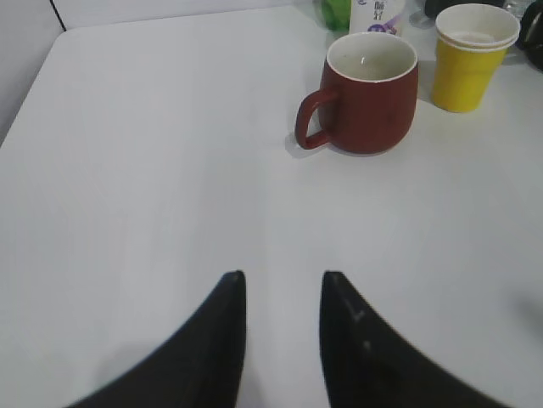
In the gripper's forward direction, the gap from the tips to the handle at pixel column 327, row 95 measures 26 cm.
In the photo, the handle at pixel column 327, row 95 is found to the right of the gripper.
